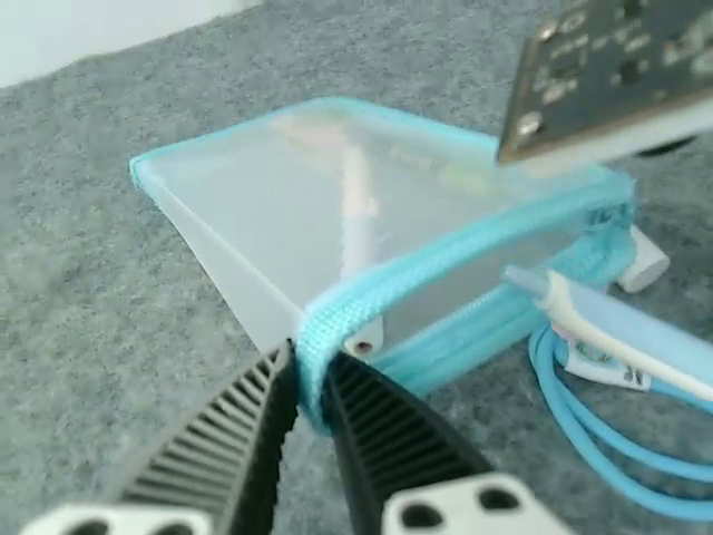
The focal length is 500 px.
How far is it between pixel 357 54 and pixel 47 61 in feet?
0.71

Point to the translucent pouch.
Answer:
[369, 222]

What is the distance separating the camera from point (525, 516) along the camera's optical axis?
70 millimetres

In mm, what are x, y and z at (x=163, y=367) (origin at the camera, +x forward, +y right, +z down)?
(210, -80, 41)

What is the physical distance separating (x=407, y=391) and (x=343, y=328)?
2.0 centimetres

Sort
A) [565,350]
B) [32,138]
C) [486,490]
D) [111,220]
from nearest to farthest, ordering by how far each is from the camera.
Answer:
1. [486,490]
2. [565,350]
3. [111,220]
4. [32,138]

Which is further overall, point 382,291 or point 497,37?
point 497,37

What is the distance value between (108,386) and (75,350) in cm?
2.7

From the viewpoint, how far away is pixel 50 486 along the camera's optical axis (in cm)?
19.2

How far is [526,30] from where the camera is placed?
271mm

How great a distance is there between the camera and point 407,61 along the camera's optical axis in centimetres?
27.9

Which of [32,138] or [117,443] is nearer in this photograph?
[117,443]

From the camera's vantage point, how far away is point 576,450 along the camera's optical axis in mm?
165

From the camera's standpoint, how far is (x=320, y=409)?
0.12 metres

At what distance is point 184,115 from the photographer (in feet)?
0.96

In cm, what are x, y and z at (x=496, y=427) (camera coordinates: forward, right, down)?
(17.4, 4.9, 5.4)

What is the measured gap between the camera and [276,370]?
112 millimetres
